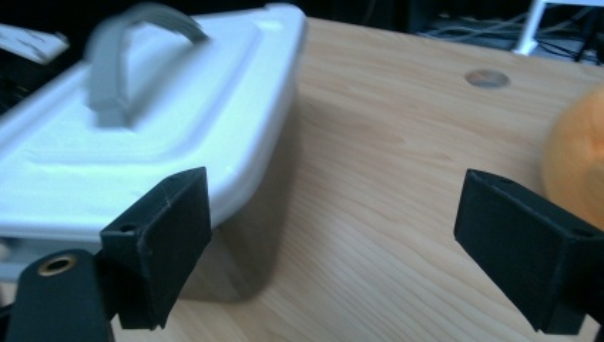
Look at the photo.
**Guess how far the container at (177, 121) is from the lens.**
approx. 18.9 centimeters

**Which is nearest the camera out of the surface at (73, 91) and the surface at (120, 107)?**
the surface at (120, 107)

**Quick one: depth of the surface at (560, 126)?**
approx. 21.3 centimeters

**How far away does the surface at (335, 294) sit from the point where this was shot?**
approx. 21.8 centimeters

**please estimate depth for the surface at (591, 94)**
approx. 20.6 centimeters

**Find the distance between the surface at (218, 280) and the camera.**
approx. 23.8 centimeters

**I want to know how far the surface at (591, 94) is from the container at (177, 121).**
approx. 27.1 centimeters

